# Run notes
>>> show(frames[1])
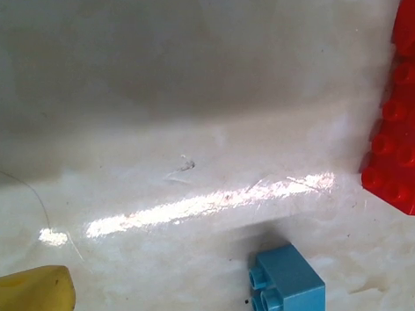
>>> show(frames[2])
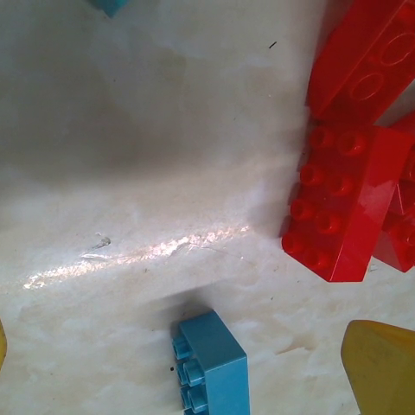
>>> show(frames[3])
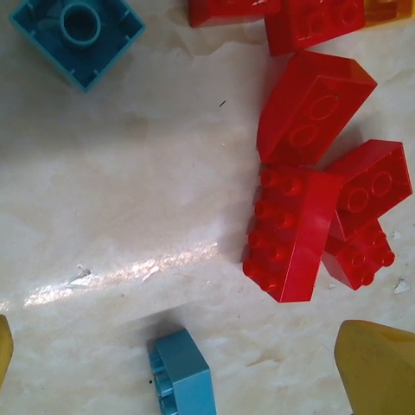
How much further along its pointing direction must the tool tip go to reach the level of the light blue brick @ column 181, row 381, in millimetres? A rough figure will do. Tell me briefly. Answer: 37 mm in the pointing direction.
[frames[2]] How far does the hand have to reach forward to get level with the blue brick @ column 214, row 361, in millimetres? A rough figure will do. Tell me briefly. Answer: Approx. 27 mm.
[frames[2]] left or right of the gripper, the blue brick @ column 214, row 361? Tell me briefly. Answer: Right for the blue brick @ column 214, row 361.
